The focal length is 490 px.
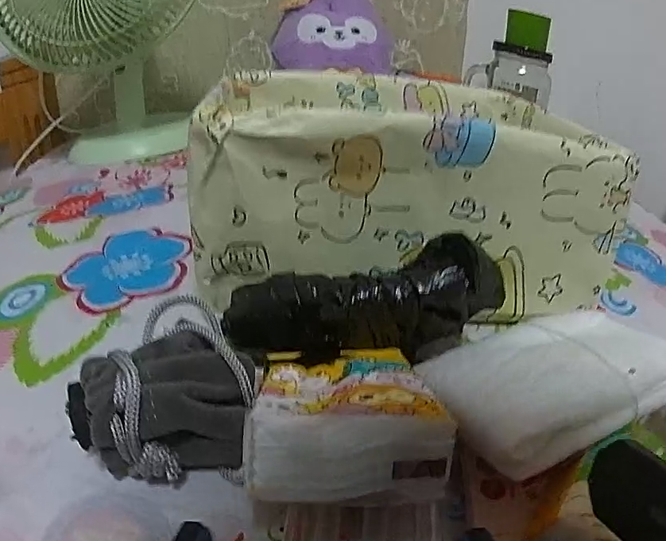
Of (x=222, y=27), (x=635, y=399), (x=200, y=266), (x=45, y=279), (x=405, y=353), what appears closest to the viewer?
(x=635, y=399)

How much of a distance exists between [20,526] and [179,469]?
0.064m

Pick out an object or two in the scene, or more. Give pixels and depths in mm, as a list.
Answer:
- yellow fabric box (405, 191): 197 mm
- tissue pack (350, 438): 108 mm

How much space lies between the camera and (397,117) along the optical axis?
0.181m

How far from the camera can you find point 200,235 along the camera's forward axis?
0.197 meters

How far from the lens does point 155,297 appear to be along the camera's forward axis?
0.249m

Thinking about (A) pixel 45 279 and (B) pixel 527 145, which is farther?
(A) pixel 45 279

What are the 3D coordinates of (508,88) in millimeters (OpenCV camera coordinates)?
(204, -231, 539)

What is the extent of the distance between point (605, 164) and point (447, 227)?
8.0cm

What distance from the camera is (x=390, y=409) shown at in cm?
11.3

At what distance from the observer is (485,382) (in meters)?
0.148

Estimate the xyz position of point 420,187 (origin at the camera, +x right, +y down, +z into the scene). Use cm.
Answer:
(3.5, -3.5, 19.7)

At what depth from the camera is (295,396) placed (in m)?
0.127

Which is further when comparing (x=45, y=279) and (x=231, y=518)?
(x=45, y=279)

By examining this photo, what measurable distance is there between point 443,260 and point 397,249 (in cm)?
3.5

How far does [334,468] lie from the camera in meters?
0.108

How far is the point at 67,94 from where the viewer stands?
60.7 centimetres

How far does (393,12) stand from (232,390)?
2.053 ft
